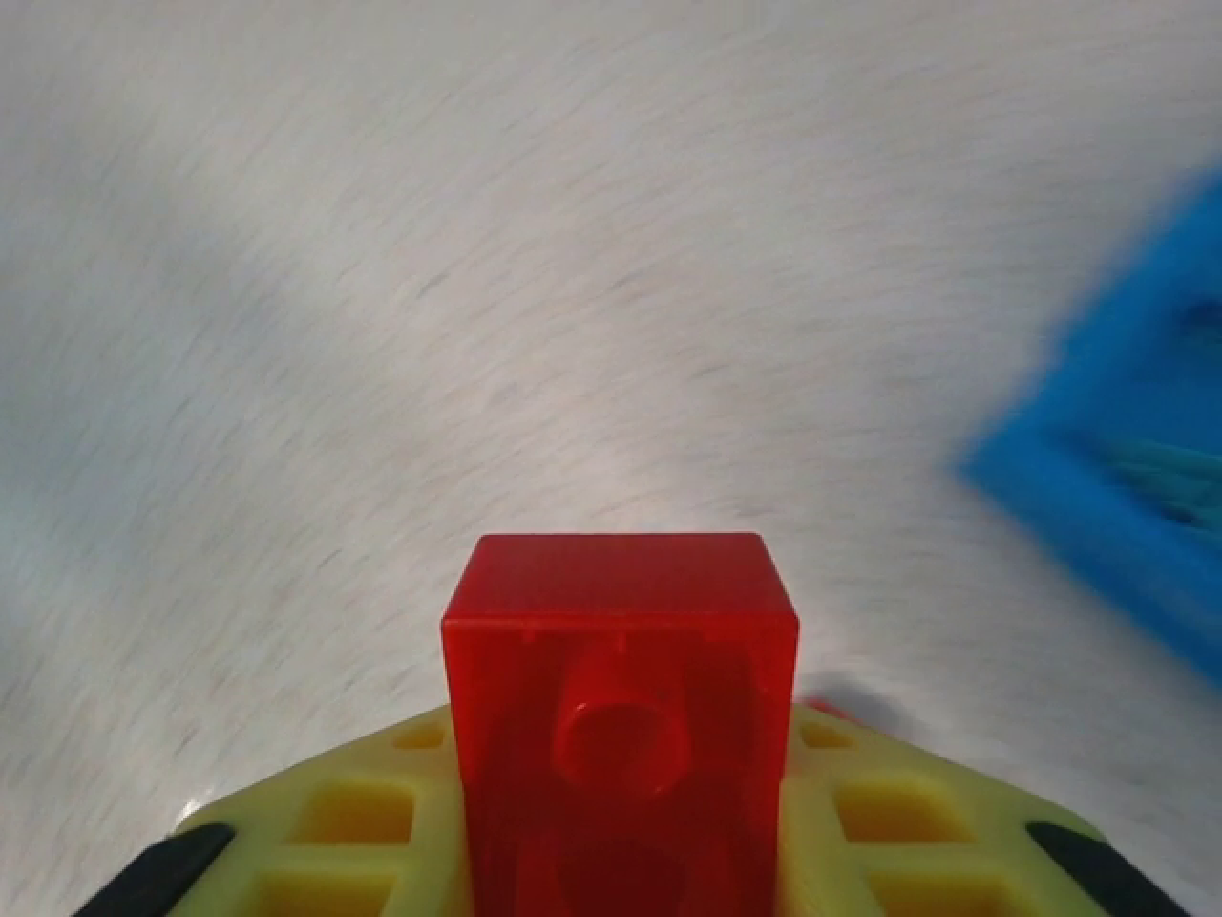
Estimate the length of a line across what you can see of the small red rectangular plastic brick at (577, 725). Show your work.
True size: about 3.1 cm
Endpoints: (455, 725), (787, 725)
Size in the image = 787 - 455 = 332 px
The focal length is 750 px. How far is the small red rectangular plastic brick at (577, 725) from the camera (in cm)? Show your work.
Distance from the camera = focal length * true size / size in the image = 750 * 3.1 / 332 = 7.0 cm
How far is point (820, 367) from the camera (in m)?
0.30
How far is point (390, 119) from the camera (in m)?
0.36
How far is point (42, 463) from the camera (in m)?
0.31
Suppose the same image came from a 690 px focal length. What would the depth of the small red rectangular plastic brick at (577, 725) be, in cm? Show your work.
Distance from the camera = focal length * true size / size in the image = 690 * 3.1 / 332 = 6.4 cm
